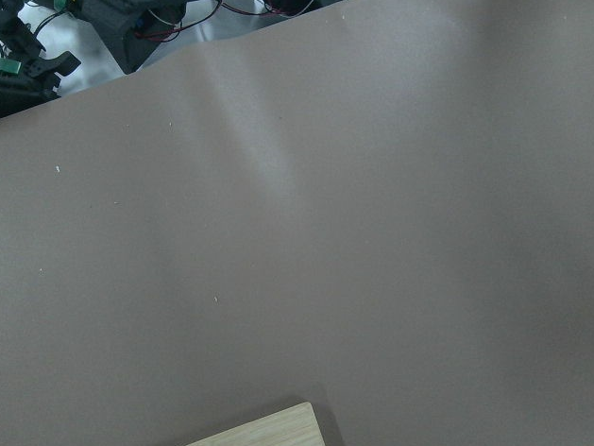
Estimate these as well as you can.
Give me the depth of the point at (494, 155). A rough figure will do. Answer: approximately 38 centimeters
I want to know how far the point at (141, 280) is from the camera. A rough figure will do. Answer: approximately 38 centimeters
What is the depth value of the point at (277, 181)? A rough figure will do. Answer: approximately 39 centimeters
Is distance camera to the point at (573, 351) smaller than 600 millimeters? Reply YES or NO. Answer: YES
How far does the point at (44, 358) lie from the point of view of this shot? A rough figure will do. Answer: approximately 37 centimeters
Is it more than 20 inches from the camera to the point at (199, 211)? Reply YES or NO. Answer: NO
